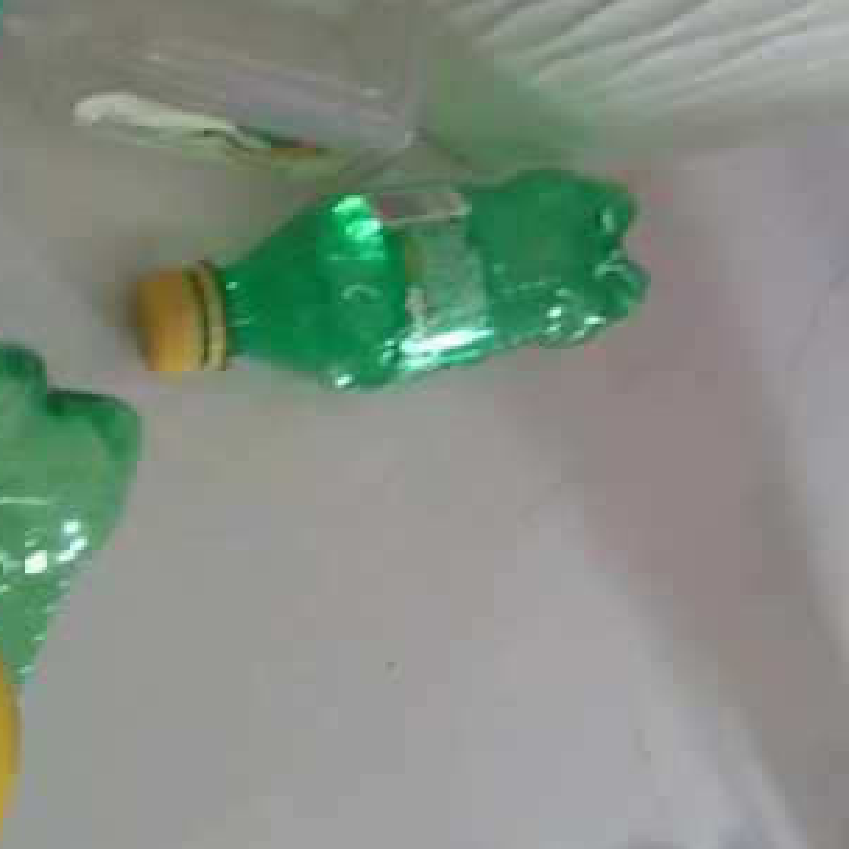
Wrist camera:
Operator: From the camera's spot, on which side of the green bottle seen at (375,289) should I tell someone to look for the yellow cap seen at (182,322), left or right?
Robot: left
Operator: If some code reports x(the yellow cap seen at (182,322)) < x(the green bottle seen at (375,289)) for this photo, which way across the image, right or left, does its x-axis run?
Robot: right
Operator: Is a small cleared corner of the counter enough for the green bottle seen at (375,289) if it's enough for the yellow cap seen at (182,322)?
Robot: no
